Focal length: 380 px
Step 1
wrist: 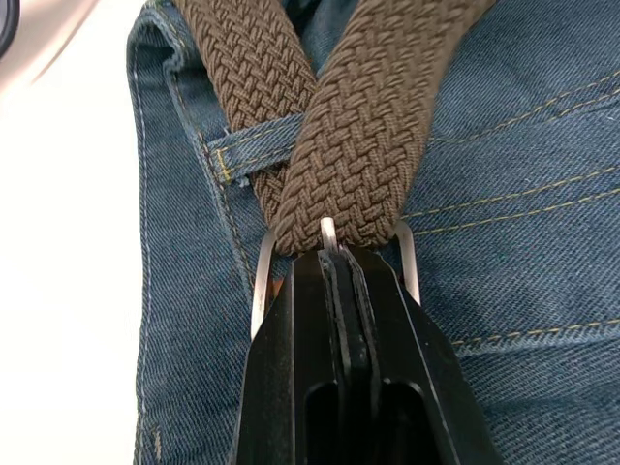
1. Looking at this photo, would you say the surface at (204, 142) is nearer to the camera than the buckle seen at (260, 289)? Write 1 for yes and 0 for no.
0
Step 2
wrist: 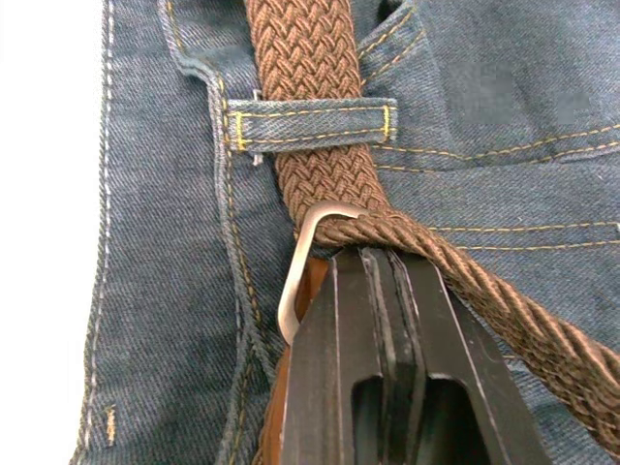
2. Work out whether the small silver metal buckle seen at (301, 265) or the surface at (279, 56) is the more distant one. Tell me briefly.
I think the surface at (279, 56).
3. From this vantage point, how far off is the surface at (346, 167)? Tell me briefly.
Looks like 10.2 cm.
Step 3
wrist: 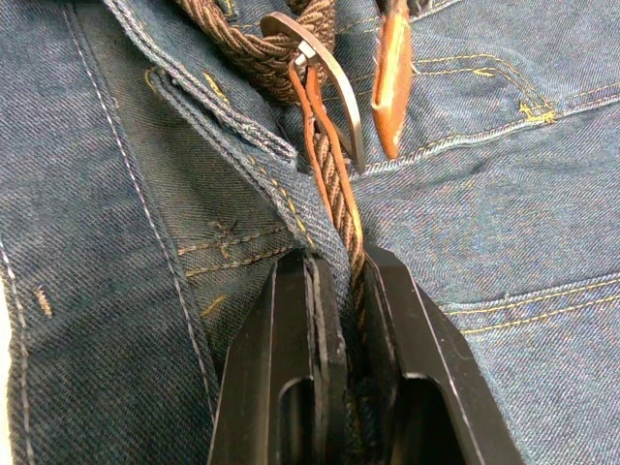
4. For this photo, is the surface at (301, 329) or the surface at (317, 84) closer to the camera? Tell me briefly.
It looks like the surface at (301, 329) is nearer.
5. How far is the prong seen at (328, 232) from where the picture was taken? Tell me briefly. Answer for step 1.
About 8.9 cm.
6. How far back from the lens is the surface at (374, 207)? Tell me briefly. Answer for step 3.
The surface at (374, 207) sits about 12.6 cm away.
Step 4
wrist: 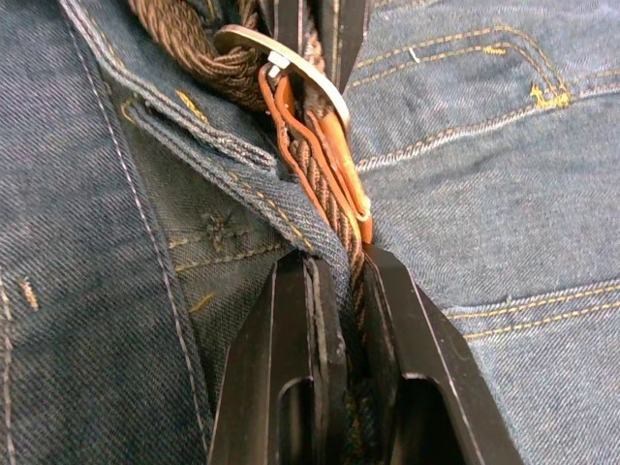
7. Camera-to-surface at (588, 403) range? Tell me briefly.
That's 11.5 cm.
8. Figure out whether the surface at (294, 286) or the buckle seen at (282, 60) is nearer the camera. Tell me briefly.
The surface at (294, 286) sits closer.
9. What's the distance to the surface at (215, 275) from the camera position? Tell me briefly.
Approximately 10.2 cm.
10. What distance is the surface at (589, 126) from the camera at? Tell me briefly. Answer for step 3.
I'd say 16.5 cm.
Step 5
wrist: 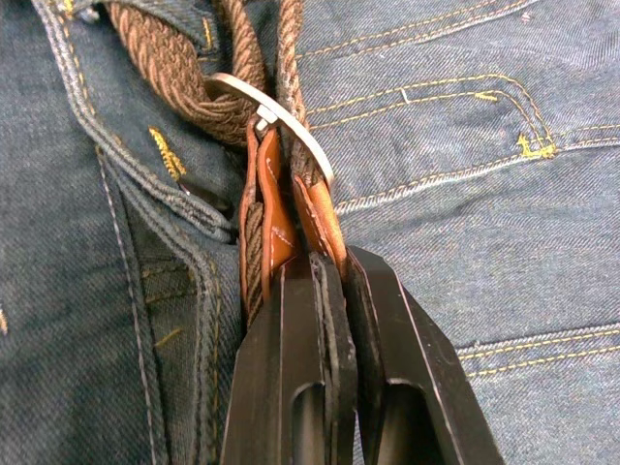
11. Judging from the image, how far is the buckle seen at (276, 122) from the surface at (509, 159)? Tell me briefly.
About 10.4 cm apart.
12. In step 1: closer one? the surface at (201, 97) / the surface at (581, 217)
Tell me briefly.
Going with the surface at (581, 217).
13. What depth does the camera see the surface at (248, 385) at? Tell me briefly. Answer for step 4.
Roughly 5.9 cm.
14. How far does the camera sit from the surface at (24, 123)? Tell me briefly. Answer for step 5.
About 10.6 cm.
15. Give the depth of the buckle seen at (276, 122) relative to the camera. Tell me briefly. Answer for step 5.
I'd estimate 9.5 cm.
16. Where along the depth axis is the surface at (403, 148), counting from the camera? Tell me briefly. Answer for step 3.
It's about 13.7 cm away.
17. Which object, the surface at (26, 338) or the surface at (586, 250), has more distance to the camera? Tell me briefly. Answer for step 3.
The surface at (586, 250) is the farther one.
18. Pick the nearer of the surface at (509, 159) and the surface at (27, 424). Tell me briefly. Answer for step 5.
The surface at (27, 424), I think.
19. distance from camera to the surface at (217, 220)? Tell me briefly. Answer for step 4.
That's 10.7 cm.
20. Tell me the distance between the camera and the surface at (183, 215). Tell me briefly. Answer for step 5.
9.1 cm.
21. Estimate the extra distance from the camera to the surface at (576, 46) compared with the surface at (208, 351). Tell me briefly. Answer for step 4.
The surface at (576, 46) is 7.7 cm farther back.
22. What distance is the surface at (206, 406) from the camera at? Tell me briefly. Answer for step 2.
9.2 cm.
